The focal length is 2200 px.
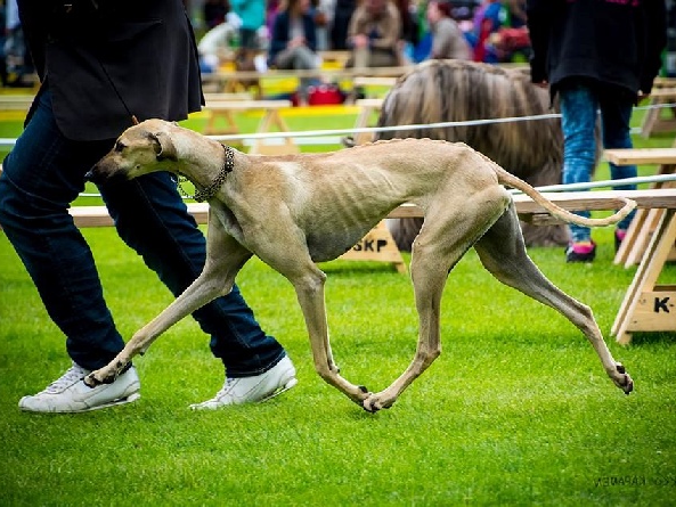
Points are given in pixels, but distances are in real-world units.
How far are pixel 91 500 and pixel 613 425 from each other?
6.49 feet

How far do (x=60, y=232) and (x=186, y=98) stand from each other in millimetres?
694

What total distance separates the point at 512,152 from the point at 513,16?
96.2 ft

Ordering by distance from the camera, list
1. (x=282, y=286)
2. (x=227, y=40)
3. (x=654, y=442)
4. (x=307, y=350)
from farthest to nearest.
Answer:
(x=227, y=40) > (x=282, y=286) > (x=307, y=350) > (x=654, y=442)

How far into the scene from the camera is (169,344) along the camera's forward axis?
10.7 meters

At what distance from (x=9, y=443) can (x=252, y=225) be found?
3.95ft

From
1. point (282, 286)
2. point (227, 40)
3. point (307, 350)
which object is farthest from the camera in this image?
point (227, 40)

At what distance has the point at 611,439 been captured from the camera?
741 cm

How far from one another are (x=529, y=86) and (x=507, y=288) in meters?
2.75

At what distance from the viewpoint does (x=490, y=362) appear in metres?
9.50

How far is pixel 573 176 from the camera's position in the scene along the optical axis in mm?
12882

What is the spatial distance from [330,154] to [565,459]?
59.0 inches

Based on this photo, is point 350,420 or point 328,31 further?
point 328,31

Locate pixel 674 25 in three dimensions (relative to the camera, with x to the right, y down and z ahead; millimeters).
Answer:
(5907, -4005, 38614)

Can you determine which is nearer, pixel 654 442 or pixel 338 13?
pixel 654 442

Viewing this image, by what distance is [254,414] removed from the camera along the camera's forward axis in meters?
8.28

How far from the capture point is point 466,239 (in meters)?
7.67

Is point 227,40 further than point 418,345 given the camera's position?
Yes

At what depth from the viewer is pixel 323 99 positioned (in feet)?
118

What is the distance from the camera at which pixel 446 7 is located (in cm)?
3052

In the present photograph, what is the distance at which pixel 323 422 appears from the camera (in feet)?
26.5

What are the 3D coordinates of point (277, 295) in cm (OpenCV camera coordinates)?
(-35, 24, 1263)

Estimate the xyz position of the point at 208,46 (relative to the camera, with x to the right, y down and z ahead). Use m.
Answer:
(-2.49, -3.97, 42.13)
